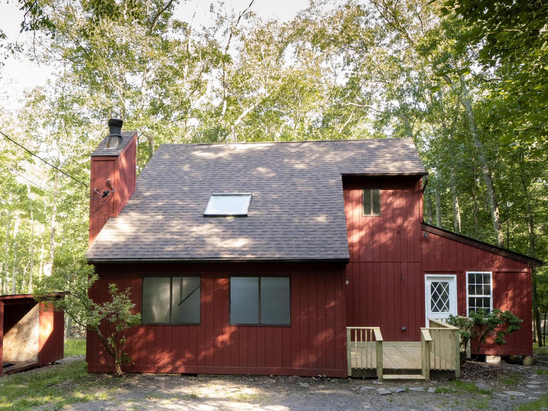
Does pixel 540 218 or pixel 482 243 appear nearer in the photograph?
pixel 482 243

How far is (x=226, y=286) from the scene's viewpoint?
10871 millimetres

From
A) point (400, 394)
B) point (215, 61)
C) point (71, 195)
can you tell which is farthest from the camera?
point (71, 195)

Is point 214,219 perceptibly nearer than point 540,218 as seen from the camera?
Yes

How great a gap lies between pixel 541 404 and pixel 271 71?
1764 centimetres

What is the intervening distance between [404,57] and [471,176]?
5.45m

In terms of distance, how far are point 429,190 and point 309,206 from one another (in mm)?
11533

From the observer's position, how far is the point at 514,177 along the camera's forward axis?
1951 cm

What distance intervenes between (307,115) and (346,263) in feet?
49.2

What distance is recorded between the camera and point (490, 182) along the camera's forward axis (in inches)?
723

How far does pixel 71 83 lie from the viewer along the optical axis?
67.3 feet

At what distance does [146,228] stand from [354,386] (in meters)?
5.49

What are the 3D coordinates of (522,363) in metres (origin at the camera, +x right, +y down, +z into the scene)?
(5.96, 3.79, 12.54)

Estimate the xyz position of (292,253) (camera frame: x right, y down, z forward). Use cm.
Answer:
(38, 96, 1044)

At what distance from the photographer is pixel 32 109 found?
22.0 m

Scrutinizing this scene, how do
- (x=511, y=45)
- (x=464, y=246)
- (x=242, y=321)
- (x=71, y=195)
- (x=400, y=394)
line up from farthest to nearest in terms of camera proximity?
1. (x=71, y=195)
2. (x=464, y=246)
3. (x=242, y=321)
4. (x=400, y=394)
5. (x=511, y=45)

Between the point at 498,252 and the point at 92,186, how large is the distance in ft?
32.2

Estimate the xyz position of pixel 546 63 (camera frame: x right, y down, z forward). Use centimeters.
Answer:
(282, -148, 540)

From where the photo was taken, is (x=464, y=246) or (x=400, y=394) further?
(x=464, y=246)

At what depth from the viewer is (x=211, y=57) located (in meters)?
21.1

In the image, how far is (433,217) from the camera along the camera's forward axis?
28.7 meters

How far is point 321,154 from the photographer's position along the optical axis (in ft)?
47.9

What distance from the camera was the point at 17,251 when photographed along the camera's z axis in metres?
31.4
